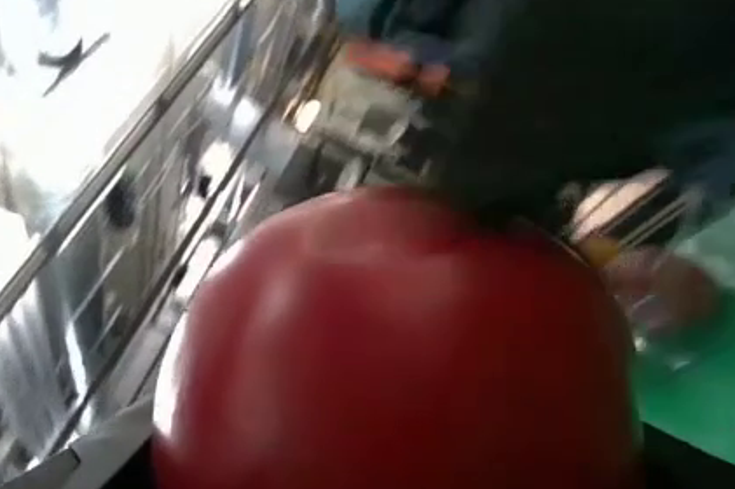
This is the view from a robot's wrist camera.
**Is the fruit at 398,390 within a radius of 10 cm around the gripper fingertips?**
yes

